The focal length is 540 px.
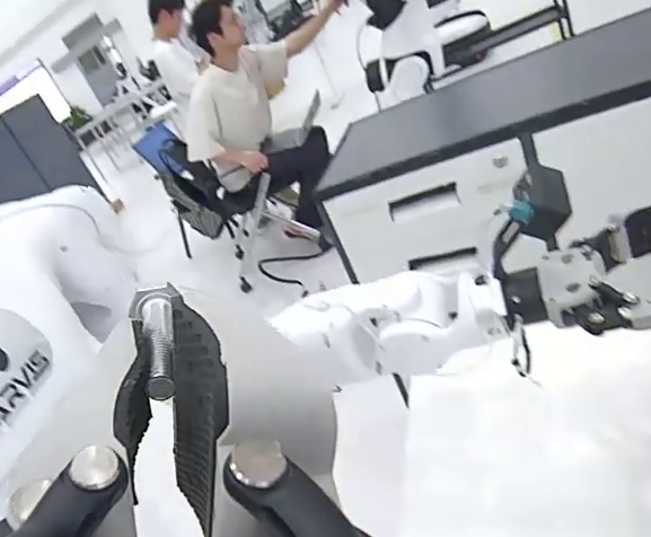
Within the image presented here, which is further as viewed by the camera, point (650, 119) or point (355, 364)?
point (650, 119)

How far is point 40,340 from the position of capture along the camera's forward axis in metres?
0.322

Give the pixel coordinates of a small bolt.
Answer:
(157, 346)

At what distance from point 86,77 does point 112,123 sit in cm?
97.0

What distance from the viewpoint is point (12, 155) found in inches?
136.25

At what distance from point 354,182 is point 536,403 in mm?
487

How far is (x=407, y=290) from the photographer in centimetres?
60.1

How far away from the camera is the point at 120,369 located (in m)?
0.105

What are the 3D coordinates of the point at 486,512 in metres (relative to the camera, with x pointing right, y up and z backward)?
(0.170, -0.262, -0.597)

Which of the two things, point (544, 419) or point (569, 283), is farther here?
point (544, 419)

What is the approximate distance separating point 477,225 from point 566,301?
497 millimetres

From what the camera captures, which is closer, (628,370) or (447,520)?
(447,520)

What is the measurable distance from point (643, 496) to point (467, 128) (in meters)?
0.613

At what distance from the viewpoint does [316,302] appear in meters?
0.651

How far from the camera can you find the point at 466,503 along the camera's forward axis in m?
0.614

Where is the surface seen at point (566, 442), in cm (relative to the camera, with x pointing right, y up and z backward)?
(26.2, -19.3, -63.8)

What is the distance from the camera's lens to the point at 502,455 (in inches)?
25.76

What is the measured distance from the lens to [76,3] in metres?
5.058
